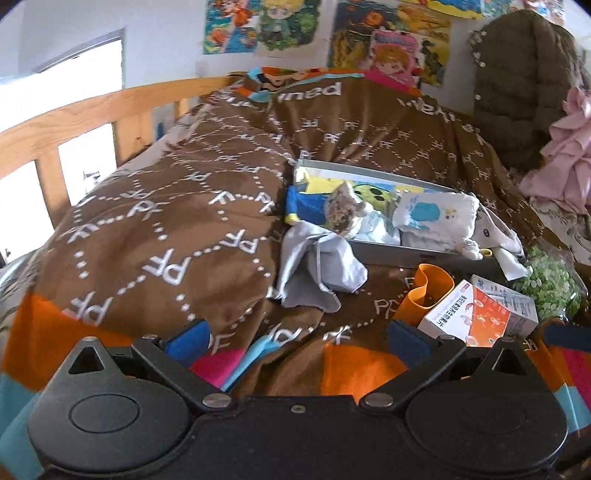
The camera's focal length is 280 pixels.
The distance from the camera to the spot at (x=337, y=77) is 27.5 inches.
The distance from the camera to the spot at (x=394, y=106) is 25.5 inches.
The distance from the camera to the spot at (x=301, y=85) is 28.3 inches.
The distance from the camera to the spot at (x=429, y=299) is 11.1 inches.
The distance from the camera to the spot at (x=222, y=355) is 7.0 inches.
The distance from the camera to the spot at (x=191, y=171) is 13.0 inches.
